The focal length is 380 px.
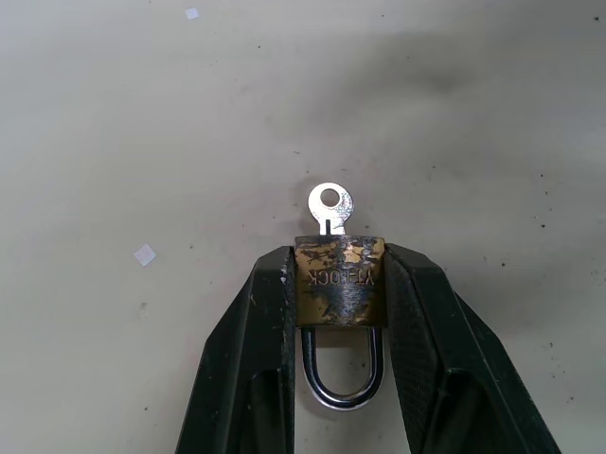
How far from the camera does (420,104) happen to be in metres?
0.120

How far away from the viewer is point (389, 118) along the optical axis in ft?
0.389

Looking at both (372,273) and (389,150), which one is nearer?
(372,273)

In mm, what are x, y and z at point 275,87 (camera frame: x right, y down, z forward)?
(-9, -47, 123)

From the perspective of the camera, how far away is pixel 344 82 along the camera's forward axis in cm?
12.3

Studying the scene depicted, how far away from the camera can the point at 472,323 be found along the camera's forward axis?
0.067 m

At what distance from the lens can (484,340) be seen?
6.4 centimetres

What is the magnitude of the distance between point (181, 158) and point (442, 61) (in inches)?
3.60

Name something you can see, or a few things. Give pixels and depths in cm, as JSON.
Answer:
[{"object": "brass padlock", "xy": [341, 282], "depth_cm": 9.1}, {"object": "key", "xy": [330, 205], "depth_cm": 10.2}]

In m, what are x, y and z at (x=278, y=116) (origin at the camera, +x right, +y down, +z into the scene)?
(-0.008, -0.036, 0.120)

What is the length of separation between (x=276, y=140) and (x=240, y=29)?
0.047 metres

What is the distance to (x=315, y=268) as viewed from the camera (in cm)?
9.1

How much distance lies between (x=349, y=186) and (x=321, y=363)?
5.1cm

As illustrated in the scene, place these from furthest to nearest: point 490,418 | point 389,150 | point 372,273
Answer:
point 389,150 > point 372,273 > point 490,418

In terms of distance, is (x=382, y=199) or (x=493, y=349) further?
(x=382, y=199)

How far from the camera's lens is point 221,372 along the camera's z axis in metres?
0.062

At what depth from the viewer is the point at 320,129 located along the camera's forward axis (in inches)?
4.65

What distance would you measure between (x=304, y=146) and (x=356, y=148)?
1.6cm
